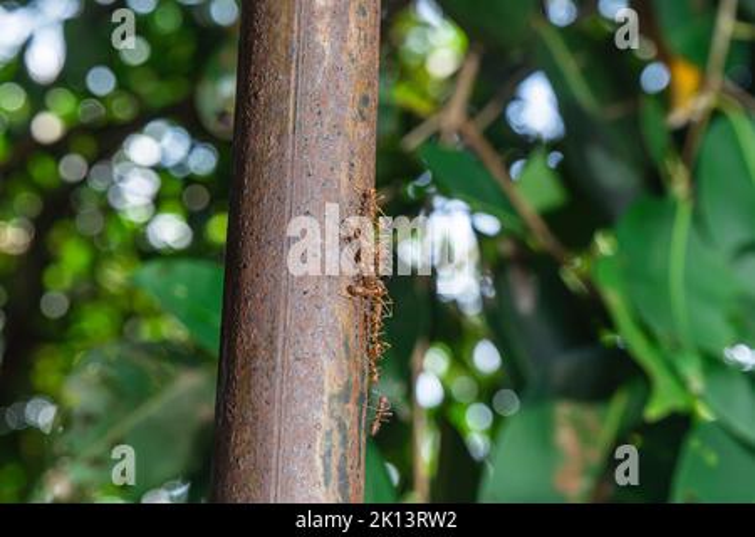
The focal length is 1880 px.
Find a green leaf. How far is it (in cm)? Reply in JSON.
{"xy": [135, 417], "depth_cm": 78.7}
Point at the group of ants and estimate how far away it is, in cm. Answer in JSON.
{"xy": [373, 306], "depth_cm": 47.0}
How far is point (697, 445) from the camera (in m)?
0.705
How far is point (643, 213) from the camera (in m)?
0.761
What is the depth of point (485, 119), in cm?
87.6
